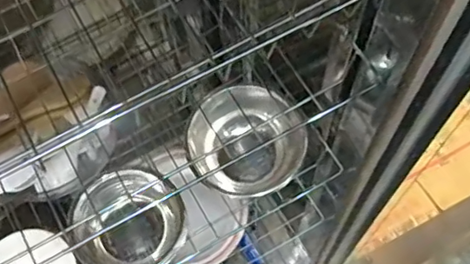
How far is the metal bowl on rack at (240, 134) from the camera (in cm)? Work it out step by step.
Endpoints: (186, 140), (308, 140)
True size ≈ 18.0 cm
Size in pixels = 308 - 186 = 122 px
Focal length ≈ 530 px
Distance = focal length * true size / size in pixels = 530 * 18.0 / 122 = 78.2 cm
